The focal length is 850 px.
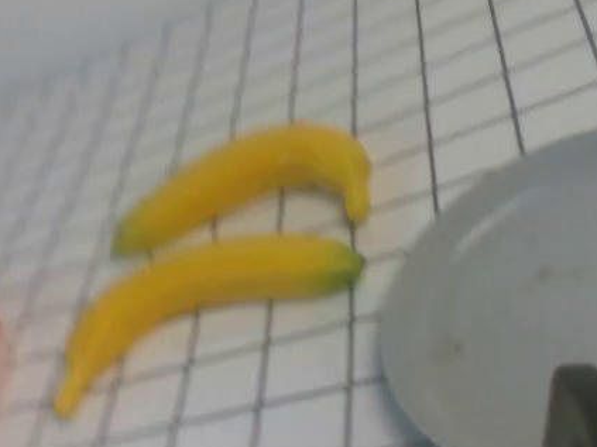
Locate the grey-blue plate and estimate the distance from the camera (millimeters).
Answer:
[545,282], 378 millimeters

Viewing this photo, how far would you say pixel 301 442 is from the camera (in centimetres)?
38.4

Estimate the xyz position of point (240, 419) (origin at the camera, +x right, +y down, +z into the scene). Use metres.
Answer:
(-0.028, 0.095, 0.411)

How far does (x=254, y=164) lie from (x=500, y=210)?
0.513ft

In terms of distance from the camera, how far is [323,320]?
0.431 metres

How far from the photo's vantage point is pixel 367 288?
1.416ft

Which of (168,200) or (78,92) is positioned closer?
(168,200)

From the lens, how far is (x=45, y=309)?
22.26 inches

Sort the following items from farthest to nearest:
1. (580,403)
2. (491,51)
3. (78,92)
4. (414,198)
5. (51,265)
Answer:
(78,92), (51,265), (491,51), (414,198), (580,403)

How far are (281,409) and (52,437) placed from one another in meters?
0.149

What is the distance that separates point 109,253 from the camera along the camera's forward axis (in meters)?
0.575

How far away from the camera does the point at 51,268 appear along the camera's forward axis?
60.1cm

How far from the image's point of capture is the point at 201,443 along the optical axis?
0.414 metres

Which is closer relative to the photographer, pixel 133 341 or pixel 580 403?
pixel 580 403

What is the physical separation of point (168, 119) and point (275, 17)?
4.79 inches

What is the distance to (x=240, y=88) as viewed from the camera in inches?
25.54

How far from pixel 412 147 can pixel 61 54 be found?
446mm

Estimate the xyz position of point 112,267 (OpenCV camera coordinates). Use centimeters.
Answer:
(-12.3, 2.9, 56.4)
